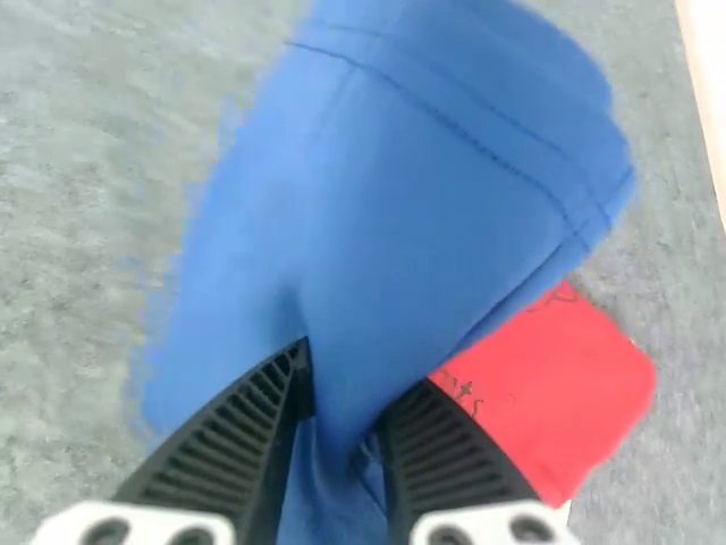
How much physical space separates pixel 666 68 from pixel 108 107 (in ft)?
1.20

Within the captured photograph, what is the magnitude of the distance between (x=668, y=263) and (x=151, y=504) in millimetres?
358

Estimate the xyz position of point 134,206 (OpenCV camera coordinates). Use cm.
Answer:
(-12.3, -3.4, 26.4)

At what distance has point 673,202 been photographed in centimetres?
35.5

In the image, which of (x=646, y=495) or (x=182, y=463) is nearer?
(x=182, y=463)

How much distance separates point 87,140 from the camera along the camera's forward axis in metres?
0.26

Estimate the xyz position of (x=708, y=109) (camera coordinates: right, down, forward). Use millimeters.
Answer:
(238, -116, 364)

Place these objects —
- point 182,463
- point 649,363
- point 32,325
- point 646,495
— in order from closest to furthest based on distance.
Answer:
point 182,463, point 32,325, point 649,363, point 646,495

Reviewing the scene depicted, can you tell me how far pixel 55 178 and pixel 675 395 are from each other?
0.39m

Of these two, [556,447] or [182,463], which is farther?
[556,447]

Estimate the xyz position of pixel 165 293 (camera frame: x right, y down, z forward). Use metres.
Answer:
(-0.107, 0.010, 0.263)

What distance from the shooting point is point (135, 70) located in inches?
10.69

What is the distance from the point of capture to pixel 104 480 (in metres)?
0.25

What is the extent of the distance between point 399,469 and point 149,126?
244mm

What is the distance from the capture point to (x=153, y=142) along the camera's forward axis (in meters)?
0.27

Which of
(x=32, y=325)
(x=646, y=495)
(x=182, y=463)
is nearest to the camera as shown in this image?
(x=182, y=463)

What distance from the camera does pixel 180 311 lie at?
0.26 meters

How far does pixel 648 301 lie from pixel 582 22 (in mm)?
195

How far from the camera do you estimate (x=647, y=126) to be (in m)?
0.36

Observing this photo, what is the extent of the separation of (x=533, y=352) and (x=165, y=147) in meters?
0.22

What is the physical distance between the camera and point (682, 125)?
0.36 meters

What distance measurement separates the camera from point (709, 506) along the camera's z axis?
335mm

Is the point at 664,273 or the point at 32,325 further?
the point at 664,273
